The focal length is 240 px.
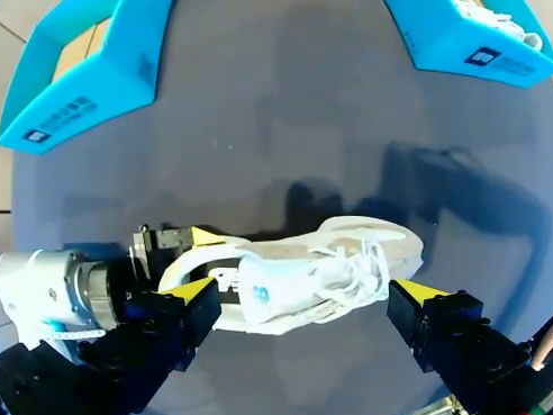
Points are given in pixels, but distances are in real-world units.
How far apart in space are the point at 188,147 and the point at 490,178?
1.566ft

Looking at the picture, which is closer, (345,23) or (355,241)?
(355,241)

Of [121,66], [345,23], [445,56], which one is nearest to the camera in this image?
[121,66]

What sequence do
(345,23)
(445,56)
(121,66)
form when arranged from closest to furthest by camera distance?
(121,66)
(445,56)
(345,23)

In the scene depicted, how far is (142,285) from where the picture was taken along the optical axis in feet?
0.73

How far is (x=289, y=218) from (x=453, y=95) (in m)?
0.34

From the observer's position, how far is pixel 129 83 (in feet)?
0.77

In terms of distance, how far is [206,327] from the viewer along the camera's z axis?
9.3 centimetres

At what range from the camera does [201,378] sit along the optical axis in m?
0.30

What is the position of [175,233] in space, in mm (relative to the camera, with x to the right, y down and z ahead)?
(-114, 30, 249)

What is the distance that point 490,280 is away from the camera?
27.5 cm

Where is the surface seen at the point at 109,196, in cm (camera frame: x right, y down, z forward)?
(-26.4, -1.3, 30.4)

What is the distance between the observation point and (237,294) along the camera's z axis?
0.26 metres

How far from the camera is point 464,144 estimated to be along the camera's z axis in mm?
276

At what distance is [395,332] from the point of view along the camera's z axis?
285mm

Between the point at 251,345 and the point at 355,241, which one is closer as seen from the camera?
the point at 355,241

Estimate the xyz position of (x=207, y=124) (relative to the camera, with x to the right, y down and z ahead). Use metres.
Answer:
(-0.095, -0.110, 0.295)

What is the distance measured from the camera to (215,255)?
21.5cm

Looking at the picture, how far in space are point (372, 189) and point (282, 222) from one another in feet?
0.40

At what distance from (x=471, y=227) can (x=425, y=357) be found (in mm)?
330

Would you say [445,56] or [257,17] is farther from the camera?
[257,17]

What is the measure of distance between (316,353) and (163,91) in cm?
44.3

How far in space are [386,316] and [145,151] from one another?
16.41 inches
